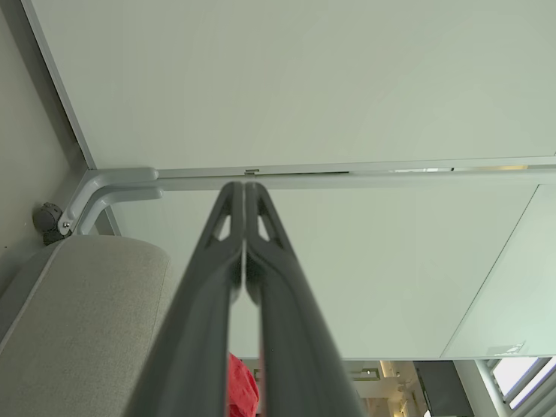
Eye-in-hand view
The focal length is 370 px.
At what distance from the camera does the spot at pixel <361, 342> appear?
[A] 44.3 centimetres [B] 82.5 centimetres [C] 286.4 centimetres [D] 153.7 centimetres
D
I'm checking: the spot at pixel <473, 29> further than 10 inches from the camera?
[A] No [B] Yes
B
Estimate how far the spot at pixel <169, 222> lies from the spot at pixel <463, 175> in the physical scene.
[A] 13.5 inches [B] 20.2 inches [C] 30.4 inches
C
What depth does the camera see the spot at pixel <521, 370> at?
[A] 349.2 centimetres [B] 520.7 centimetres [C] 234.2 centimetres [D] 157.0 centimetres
A
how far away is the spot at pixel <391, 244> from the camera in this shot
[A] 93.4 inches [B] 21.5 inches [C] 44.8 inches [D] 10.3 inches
C
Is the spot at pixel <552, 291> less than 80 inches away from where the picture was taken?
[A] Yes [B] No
A
